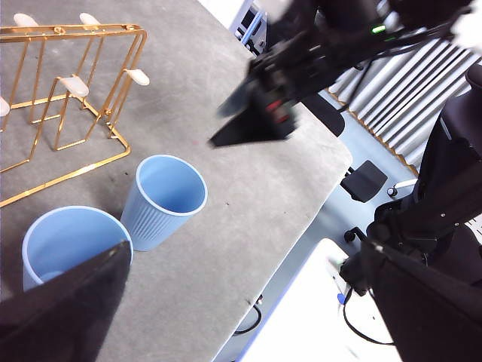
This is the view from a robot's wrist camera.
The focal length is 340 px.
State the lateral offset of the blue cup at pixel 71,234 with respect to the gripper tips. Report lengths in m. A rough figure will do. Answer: left 0.16 m
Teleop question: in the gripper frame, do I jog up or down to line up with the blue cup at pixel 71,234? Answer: down
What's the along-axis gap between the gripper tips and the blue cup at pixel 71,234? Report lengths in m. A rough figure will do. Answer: 0.17 m
